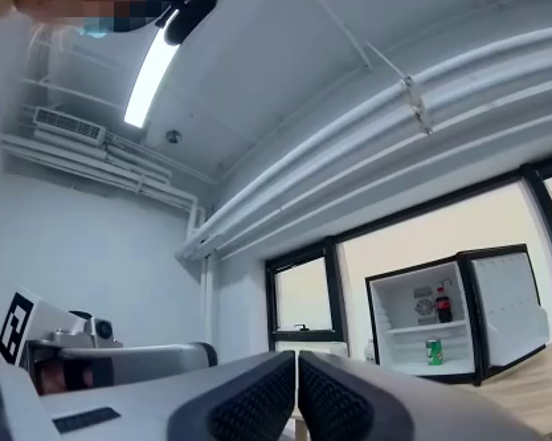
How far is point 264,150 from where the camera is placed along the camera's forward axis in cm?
245.1

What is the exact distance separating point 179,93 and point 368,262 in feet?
8.467

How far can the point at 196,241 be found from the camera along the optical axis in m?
2.316

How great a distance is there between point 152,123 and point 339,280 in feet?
9.166

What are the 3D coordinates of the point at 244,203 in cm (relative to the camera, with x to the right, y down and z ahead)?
(-26.2, -14.4, 166.5)

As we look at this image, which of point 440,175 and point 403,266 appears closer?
point 440,175

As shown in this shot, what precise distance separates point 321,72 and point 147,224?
271.6 cm

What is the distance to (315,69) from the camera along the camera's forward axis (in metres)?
1.807

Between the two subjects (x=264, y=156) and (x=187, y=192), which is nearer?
(x=264, y=156)

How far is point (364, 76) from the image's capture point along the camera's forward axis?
1.598 metres

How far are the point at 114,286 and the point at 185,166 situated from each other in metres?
1.905

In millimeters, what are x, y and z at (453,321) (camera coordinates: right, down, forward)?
(764, 411, 592)

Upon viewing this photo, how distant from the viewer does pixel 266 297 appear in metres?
2.209

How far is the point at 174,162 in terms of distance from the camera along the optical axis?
281.3cm

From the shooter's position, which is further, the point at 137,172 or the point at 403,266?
the point at 137,172

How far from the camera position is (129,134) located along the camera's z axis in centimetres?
233.3

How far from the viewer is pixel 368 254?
1.550 metres

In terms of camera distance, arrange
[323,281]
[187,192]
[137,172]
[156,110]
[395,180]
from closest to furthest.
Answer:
1. [395,180]
2. [323,281]
3. [156,110]
4. [137,172]
5. [187,192]

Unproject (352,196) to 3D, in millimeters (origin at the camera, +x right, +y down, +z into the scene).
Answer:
(580, -194, 1466)

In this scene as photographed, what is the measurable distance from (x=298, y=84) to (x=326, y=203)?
4.445 feet

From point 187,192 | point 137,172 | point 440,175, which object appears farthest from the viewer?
point 187,192

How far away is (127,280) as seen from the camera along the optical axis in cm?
204.8

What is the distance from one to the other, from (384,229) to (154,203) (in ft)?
9.440
